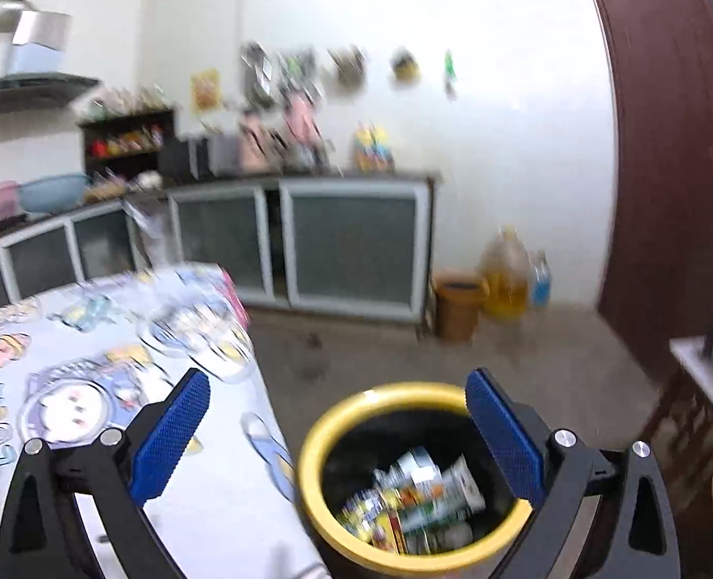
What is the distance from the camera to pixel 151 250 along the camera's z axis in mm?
1632

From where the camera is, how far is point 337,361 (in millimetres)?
1300

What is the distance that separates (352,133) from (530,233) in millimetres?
1171

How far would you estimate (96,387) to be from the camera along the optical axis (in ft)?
1.00

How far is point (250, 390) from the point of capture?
39.1 cm

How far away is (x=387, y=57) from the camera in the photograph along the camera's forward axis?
142.9 cm

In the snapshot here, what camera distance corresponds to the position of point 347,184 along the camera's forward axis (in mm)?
1211

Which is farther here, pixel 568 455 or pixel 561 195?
pixel 561 195

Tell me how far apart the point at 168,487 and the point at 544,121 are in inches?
79.04

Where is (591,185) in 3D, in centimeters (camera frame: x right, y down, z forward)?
(138.3, -58.8, 140.7)

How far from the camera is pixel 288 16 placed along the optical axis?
1.41 m

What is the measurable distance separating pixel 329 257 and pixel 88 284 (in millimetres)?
957

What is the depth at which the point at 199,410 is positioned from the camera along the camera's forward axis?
0.326 ft

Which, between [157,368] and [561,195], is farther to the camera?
[561,195]

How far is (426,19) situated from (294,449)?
7.004 ft

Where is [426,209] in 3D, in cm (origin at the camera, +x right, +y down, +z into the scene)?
(27.1, -30.5, 117.1)

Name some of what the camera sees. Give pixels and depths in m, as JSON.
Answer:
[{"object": "yellow oil jug", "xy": [506, 274], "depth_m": 1.528}]

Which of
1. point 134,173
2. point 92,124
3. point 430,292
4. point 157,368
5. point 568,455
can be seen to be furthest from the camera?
point 134,173
